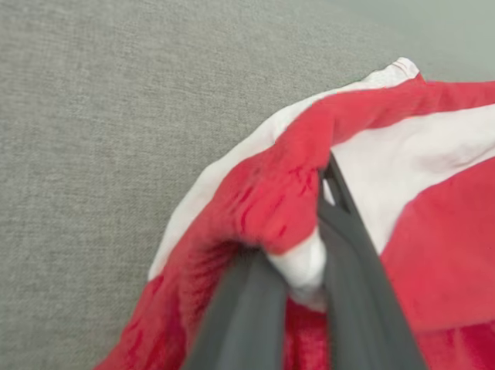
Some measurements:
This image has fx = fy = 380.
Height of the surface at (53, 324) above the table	0.0 centimeters.
